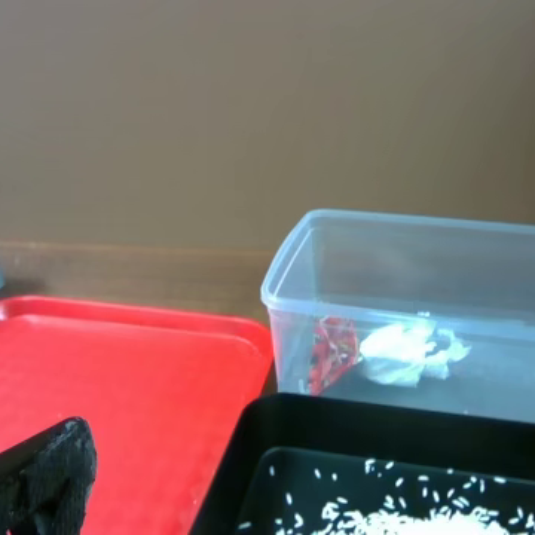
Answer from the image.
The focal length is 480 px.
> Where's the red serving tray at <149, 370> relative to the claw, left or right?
Left.
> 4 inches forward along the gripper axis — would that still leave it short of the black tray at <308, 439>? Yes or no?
Yes.
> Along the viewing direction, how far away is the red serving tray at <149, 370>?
Approx. 15.8 inches.
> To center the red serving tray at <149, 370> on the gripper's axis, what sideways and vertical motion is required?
Left 5.9 inches / down 6.9 inches.
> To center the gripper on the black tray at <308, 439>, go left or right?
Left.
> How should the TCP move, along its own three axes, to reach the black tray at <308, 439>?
Left 0.5 inches / down 6.8 inches / forward 7.0 inches.
